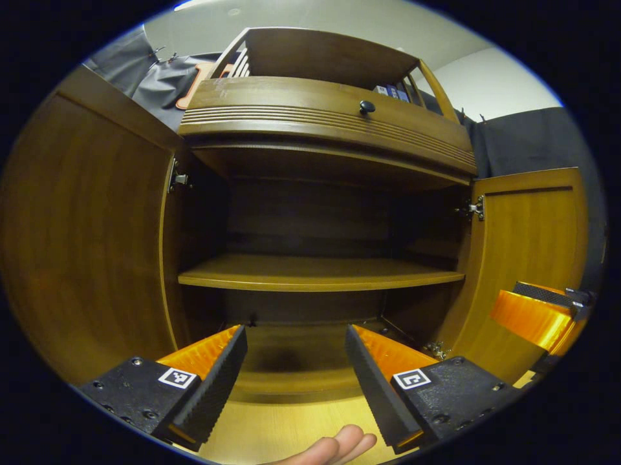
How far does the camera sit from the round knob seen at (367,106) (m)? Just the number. 0.251
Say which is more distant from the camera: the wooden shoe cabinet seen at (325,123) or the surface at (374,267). surface at (374,267)
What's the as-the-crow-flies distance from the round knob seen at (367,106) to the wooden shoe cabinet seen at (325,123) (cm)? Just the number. 7.7
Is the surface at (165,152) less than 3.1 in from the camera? no
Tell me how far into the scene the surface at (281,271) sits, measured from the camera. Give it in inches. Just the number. 13.1
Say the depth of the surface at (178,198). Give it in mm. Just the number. 240
